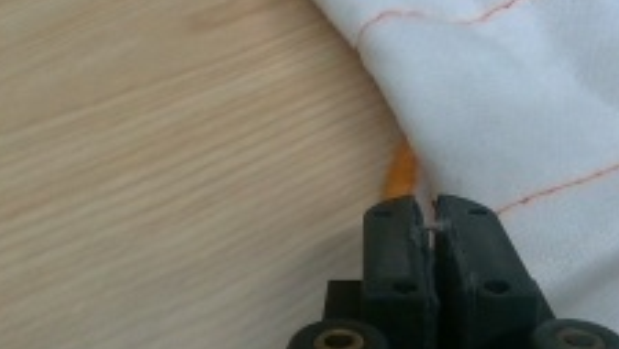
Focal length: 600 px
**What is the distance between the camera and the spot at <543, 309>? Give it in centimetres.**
~7.5 cm.

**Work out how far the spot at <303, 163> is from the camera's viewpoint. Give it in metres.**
~0.130 m.

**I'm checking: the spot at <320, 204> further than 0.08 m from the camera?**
Yes.

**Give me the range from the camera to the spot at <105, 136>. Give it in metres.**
~0.140 m.

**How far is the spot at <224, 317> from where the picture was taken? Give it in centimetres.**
~11.4 cm.

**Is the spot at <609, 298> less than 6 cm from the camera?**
No.

